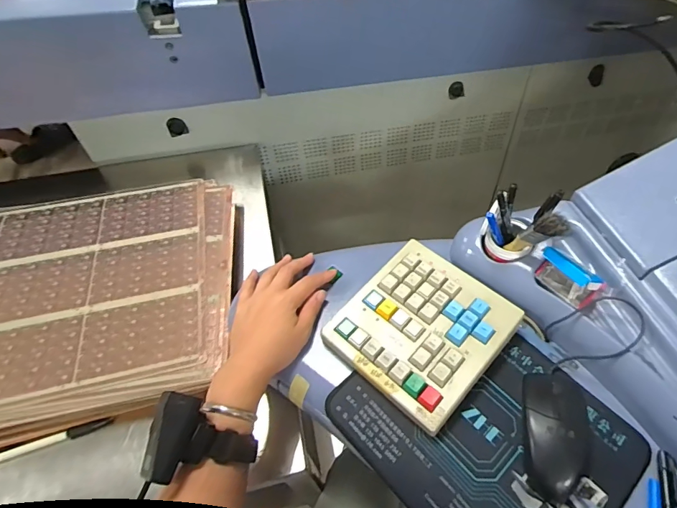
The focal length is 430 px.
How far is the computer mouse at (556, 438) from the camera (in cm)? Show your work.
Edge pixels: (556, 372), (559, 504)
Actual size ~ 12.6 cm
Size in the image = sqrt((559 - 556)**2 + (504 - 372)**2) = 132 px
Distance = focal length * actual size / size in the image = 430 * 12.6 / 132 = 41.0 cm
